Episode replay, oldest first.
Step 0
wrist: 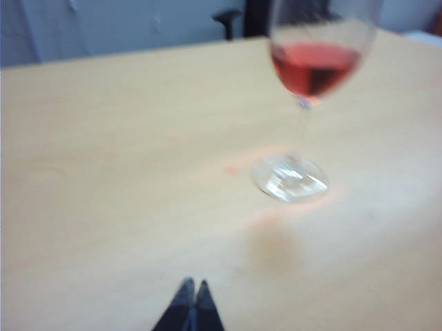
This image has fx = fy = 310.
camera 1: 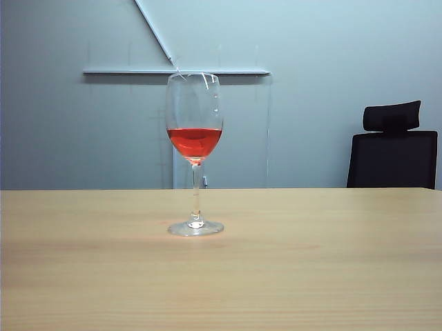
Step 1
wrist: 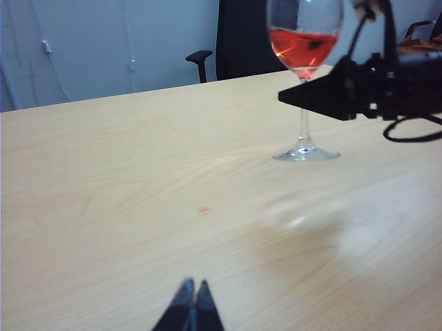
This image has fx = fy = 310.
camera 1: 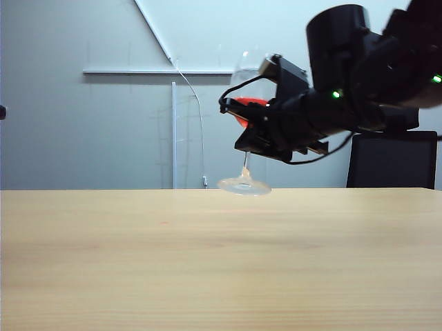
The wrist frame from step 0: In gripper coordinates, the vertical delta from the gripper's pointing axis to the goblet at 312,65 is 3.7 cm up.
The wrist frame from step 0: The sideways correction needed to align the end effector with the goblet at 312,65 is 6.4 cm right.
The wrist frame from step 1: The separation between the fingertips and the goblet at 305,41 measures 27.6 cm.
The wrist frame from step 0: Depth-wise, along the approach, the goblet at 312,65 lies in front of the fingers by 15.0 cm.
